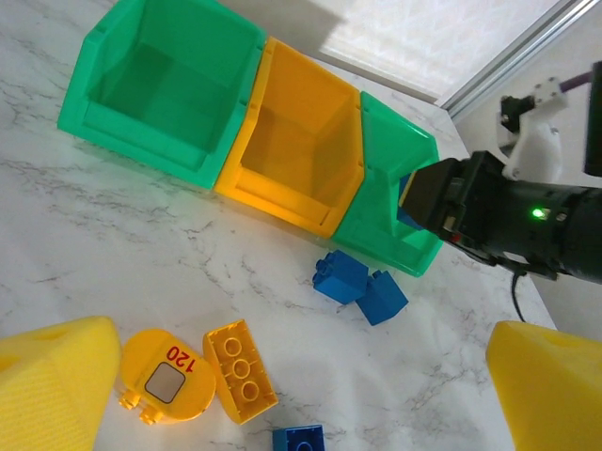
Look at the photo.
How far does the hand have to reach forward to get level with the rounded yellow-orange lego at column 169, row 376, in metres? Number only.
0.077
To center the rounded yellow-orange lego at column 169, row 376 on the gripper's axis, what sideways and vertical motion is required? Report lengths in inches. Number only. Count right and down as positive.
[-3.2, 4.6]
